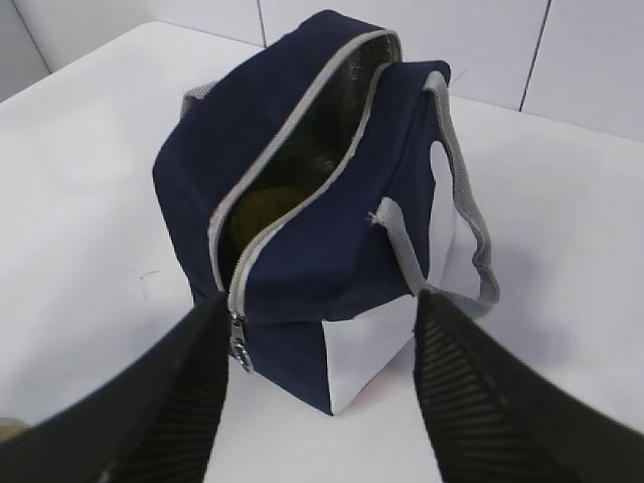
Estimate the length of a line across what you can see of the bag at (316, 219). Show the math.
True size: about 20.7 cm
Edge pixels: (194, 296), (454, 134)
Apparent size = sqrt((454 - 194)^2 + (296 - 134)^2) = 306 px
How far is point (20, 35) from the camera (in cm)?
134.9
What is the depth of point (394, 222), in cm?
24.9
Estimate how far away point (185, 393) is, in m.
0.086
